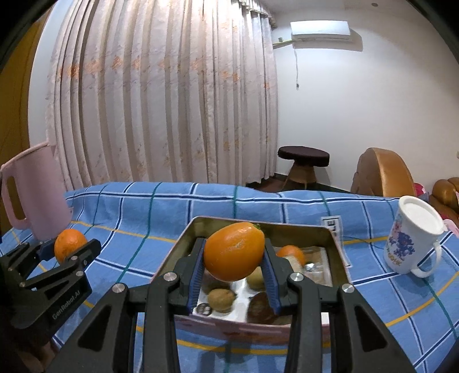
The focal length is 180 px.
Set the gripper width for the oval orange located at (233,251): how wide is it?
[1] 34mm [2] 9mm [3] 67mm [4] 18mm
[1] 34mm
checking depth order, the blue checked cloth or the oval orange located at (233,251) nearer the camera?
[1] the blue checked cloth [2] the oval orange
[2] the oval orange
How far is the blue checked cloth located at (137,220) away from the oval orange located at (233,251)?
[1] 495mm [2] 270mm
[2] 270mm
